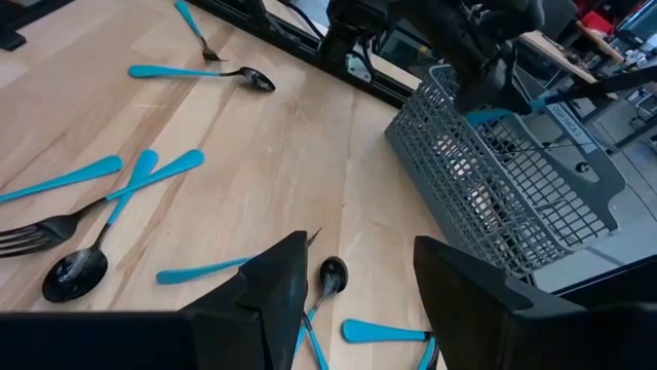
The spoon located at (x=140, y=71) sits 42.3cm from the gripper's fingertips.
With the gripper as reference, the blue handle located at (x=192, y=158) sits to the left.
Measured against the claw, the fork located at (x=35, y=237) lies left.
Along the gripper's pointing direction, the fork located at (x=35, y=237) lies ahead of the fingertips by 13.0cm.
Depth-wise, along the approach, the blue handle located at (x=192, y=158) lies in front of the fingers by 26.4cm.
